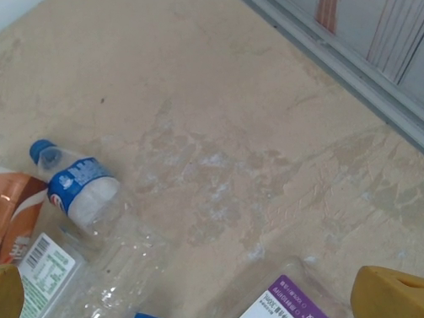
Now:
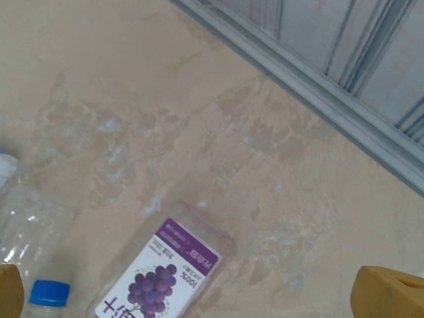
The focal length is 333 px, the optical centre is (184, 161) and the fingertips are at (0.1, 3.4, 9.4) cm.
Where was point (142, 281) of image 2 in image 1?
out of view
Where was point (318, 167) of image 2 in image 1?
out of view
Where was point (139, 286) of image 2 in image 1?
out of view
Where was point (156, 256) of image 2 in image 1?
[267, 314]
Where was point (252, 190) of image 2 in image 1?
[369, 252]
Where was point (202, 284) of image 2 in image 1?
out of view
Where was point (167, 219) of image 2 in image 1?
[281, 276]
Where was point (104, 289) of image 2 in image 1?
out of view
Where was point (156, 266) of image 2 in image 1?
out of view
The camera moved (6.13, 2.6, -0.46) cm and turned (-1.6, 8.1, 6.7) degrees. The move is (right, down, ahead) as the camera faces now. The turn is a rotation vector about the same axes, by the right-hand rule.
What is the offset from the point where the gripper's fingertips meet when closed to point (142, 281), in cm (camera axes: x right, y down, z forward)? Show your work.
In image 1: out of view, so can't triangulate
Estimated depth ≈ 25.7 cm
Right of the camera = (x - centre x) × depth / focal length = (142 - 184) × 25.7 / 333 = -3.2 cm
Down from the camera = (y - centre y) × depth / focal length = (281 - 161) × 25.7 / 333 = 9.3 cm
Offset = (right, down, depth) - fingertips = (-3.2, 9.3, 25.7) - (0.1, 3.4, 9.4) = (-3.3, 5.9, 16.3) cm
Is that point where the fingertips would close? no
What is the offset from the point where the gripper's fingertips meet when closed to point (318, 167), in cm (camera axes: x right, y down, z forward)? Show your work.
In image 1: out of view, so can't triangulate
Estimated depth ≈ 30.1 cm
Right of the camera = (x - centre x) × depth / focal length = (318 - 184) × 30.1 / 333 = 12.1 cm
Down from the camera = (y - centre y) × depth / focal length = (167 - 161) × 30.1 / 333 = 0.5 cm
Offset = (right, down, depth) - fingertips = (12.1, 0.5, 30.1) - (0.1, 3.4, 9.4) = (12.0, -2.9, 20.7) cm
Is that point where the fingertips would close? no
